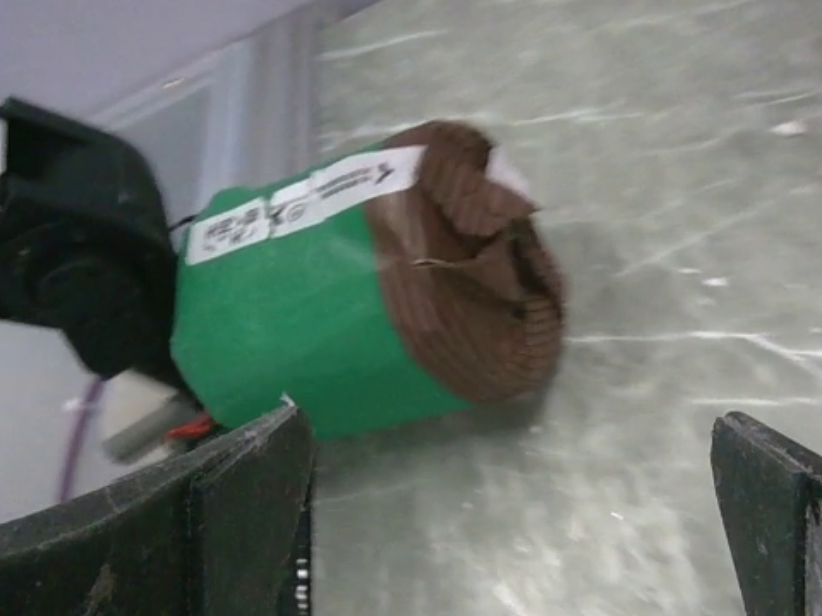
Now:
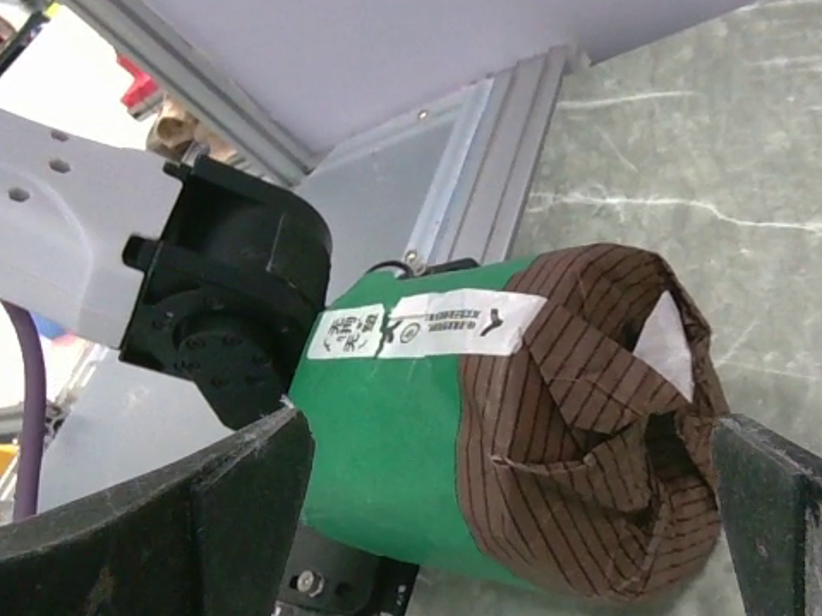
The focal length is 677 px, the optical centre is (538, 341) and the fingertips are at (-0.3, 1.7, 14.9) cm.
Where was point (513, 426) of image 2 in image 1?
[425, 238]
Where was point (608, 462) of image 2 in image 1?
[492, 261]
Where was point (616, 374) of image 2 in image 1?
[484, 193]
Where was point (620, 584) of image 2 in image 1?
[516, 358]
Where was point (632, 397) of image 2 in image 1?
[498, 208]
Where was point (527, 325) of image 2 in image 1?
[418, 164]
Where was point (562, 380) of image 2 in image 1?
[448, 201]
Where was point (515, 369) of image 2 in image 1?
[416, 198]
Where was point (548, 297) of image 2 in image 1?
[426, 144]
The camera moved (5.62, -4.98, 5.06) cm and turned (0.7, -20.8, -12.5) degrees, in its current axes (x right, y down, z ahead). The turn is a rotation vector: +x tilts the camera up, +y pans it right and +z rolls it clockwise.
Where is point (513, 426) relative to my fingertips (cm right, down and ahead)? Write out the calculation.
In image 1: (425, 238)
Lens distortion: small
Corrected for the turn = (425, 238) rotated by (-0.7, 20.8, 12.5) degrees = (696, 250)
Disparity in x = 696 − 513 = 183 px
Pixels from centre = 696 − 538 = 158 px
Depth = (focal length × move right − pixels from centre × move ahead) ÷ disparity = (677 × 5.62 − 158 × 5.06) ÷ 183 = (3804.74 − 799.48) ÷ 183 = 3005.26 ÷ 183 = 16.4 cm
Right of the camera = (x − centre x) × depth ÷ focal length = (513 − 538) × 16.4 ÷ 677 = -0.6 cm
Down from the camera = (y − centre y) × depth ÷ focal length = (426 − 341) × 16.4 ÷ 677 = 2.1 cm
Offset = (right, down, depth) − fingertips = (-0.6, 2.1, 16.4) − (-0.3, 1.7, 14.9) = (-0.3, 0.4, 1.5) cm
Between the fingers? maybe
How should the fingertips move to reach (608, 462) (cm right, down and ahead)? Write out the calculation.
In image 1: (492, 261)
Lens distortion: small
Corrected for the turn = (492, 261) rotated by (-0.7, 20.8, 12.5) degrees = (761, 285)
Disparity in y = 285 − 462 = -177 px
Pixels from centre = 285 − 341 = -56 px
Depth = (focal length × move down − pixels from centre × move ahead) ÷ disparity = (677 × (-4.98) − (-56) × 5.06) ÷ (-177) = (-3371.46 − (-283.36)) ÷ (-177) = -3088.1 ÷ (-177) = 17.4 cm
Right of the camera = (x − centre x) × depth ÷ focal length = (608 − 538) × 17.4 ÷ 677 = 1.8 cm
Down from the camera = (y − centre y) × depth ÷ focal length = (462 − 341) × 17.4 ÷ 677 = 3.1 cm
Offset = (right, down, depth) − fingertips = (1.8, 3.1, 17.4) − (-0.3, 1.7, 14.9) = (2.1, 1.4, 2.5) cm
Between the fingers? no
